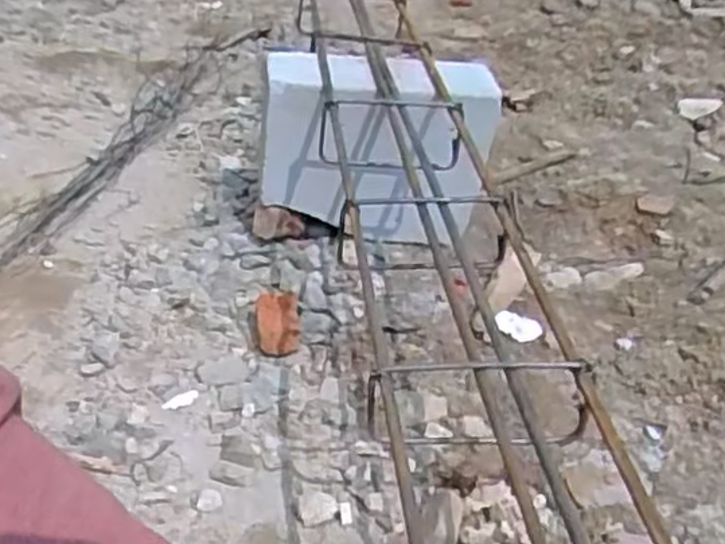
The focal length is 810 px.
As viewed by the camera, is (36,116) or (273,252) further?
(36,116)

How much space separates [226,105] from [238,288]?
542 millimetres

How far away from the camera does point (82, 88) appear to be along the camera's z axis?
137.4 centimetres

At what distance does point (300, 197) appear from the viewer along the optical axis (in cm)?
96.8

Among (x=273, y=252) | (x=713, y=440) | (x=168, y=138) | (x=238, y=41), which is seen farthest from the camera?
(x=238, y=41)

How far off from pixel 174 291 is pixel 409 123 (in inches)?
12.49

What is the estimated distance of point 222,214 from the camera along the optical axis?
1.06 m

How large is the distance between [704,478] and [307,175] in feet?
1.70

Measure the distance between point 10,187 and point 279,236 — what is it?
382 millimetres

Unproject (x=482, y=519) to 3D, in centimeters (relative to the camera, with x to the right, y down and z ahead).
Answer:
(10.0, 21.0, 68.8)

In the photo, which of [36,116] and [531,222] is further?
[36,116]

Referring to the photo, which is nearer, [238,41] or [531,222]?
[531,222]

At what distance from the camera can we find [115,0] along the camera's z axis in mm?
1934

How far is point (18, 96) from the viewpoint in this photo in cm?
131.8

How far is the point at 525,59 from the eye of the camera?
68.23 inches

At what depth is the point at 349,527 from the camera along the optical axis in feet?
2.15

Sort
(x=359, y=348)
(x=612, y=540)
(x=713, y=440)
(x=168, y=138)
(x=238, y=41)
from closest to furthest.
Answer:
(x=612, y=540) → (x=713, y=440) → (x=359, y=348) → (x=168, y=138) → (x=238, y=41)

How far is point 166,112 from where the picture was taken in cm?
134.3

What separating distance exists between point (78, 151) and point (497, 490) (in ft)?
2.61

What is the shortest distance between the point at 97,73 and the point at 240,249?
2.067ft

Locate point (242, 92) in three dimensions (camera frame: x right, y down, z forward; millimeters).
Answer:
(-210, -308, 1394)

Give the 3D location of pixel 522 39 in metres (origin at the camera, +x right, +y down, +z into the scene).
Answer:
(0.336, -0.498, 1.821)

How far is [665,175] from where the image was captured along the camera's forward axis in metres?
1.25
